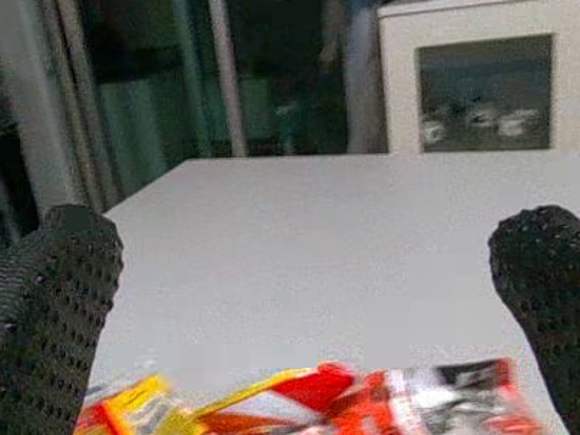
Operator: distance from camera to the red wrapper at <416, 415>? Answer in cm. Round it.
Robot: 31
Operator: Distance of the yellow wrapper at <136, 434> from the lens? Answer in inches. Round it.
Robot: 13
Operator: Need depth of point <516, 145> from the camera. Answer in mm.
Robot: 1057
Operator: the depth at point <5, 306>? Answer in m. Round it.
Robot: 0.07
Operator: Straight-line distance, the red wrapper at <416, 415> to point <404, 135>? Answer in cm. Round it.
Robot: 83
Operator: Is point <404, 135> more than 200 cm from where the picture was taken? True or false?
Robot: False.
